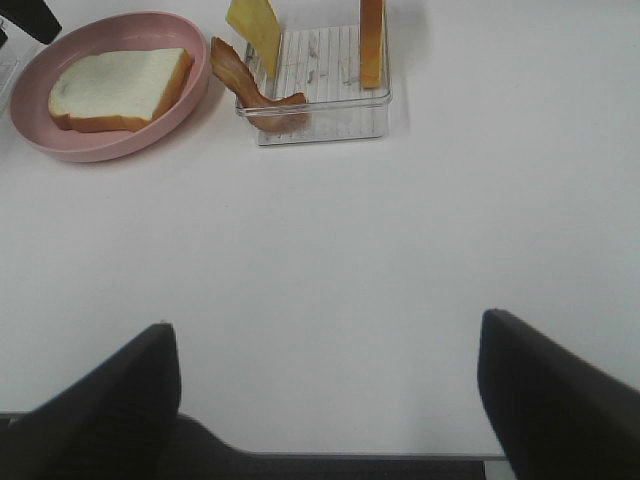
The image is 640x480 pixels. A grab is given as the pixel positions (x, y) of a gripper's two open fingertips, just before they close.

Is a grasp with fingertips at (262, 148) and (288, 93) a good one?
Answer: Yes

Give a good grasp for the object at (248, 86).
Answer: [[270, 151], [293, 98]]

